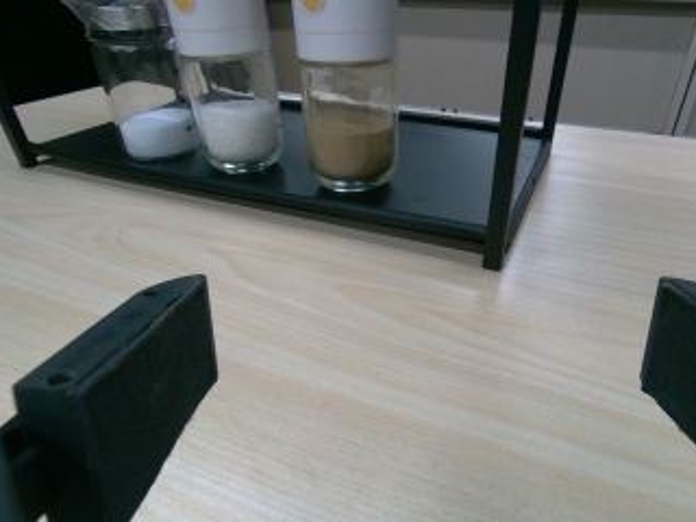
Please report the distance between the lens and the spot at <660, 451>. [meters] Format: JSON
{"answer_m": 0.152}

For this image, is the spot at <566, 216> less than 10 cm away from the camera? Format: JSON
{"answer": false}

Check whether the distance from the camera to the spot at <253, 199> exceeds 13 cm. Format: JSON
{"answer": true}

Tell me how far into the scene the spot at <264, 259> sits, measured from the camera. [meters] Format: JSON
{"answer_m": 0.268}

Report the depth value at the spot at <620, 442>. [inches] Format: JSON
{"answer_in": 6.1}

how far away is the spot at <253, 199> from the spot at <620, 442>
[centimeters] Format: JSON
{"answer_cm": 25.2}

